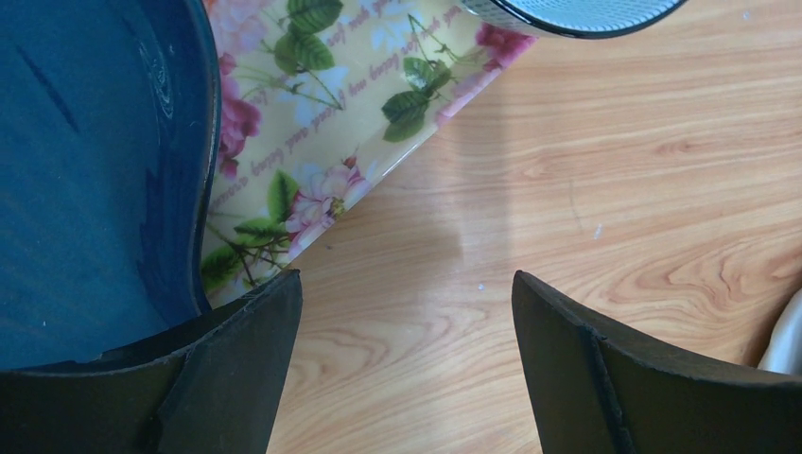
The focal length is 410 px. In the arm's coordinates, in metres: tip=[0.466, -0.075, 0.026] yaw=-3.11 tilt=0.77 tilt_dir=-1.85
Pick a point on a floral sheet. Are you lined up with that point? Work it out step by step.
Floral sheet: at (352, 73)
Where the gripper would land if lowered straight down: (393, 268)
Offset right in the image ≈ -0.018 m
Offset up in the image ≈ 0.071 m
Image right, in the arm's axes = (cos(yaw), sin(yaw)) = (cos(-3.11), sin(-3.11)) = (-1.000, -0.032)
Image up, in the arm's axes = (-sin(yaw), cos(yaw)) = (0.032, -1.000)
Move = offset right · image right + offset up · image up = -0.018 · (-1.000, -0.032) + 0.071 · (0.032, -1.000) = (0.020, -0.070) m
Target = tip + move = (0.466, -0.075) + (0.020, -0.070) = (0.486, -0.145) m
Distance to move = √(0.020² + (-0.070)²) = 0.073 m
Lined up (within 0.02 m)? 0.073 ≥ 0.02, so no
